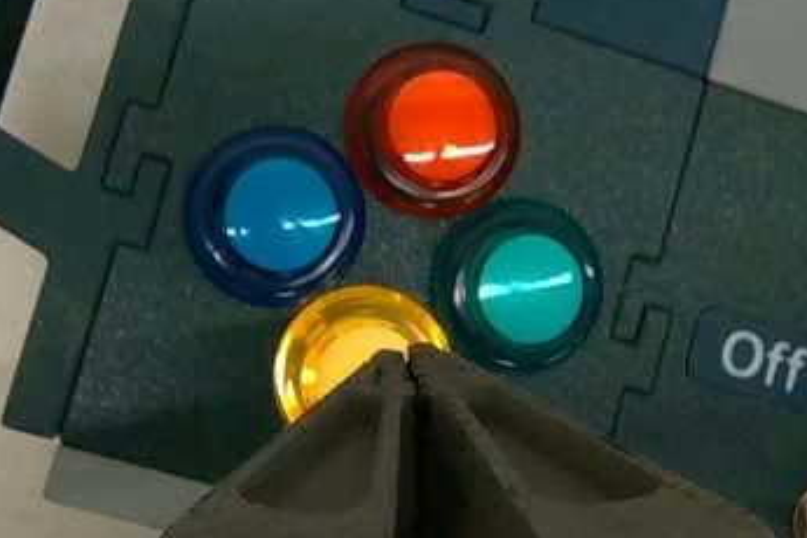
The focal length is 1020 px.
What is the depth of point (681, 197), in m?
0.198
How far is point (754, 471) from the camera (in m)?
0.198
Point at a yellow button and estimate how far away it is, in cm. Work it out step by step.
Location: (354, 323)
Opposite edges: (275, 373), (420, 303)
Span in pixels = √((420 - 275)² + (373 - 303)²) = 161 px
Physical span ≈ 2.9 cm
Distance = focal length · physical span / span in pixels = 1020 · 2.9 / 161 = 18.4 cm
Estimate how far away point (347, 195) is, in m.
0.184
